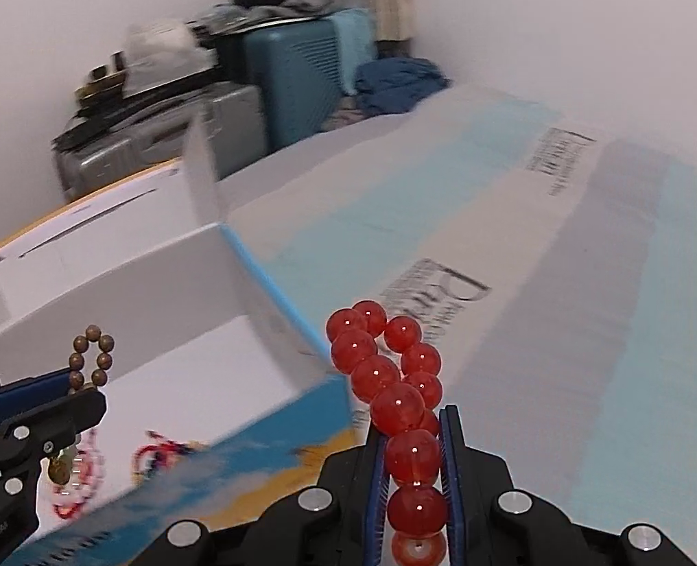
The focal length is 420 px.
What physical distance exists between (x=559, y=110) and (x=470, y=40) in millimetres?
308

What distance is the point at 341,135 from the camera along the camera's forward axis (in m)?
0.920

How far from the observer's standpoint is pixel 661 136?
77.9 cm

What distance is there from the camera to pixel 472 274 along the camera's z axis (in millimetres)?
529

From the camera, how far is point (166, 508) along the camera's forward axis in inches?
8.86

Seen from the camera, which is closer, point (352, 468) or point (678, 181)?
point (352, 468)

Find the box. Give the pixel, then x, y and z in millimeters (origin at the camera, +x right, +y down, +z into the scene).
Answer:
[147,308], at (-211, 22, 407)

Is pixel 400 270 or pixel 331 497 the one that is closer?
pixel 331 497

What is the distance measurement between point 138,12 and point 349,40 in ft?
1.790

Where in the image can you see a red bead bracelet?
(391, 376)

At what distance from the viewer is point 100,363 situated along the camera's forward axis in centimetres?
17.1

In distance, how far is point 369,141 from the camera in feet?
2.856

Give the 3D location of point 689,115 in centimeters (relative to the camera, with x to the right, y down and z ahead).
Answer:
(78.0, -42.8, 70.3)

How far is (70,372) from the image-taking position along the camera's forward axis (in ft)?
0.547

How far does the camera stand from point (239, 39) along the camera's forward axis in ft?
2.791

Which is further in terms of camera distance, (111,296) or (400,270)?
(400,270)

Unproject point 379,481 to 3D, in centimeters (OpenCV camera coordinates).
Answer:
(0.6, 4.1, 8.2)

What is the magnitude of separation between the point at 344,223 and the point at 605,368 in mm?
413

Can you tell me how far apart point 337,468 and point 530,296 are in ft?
1.518
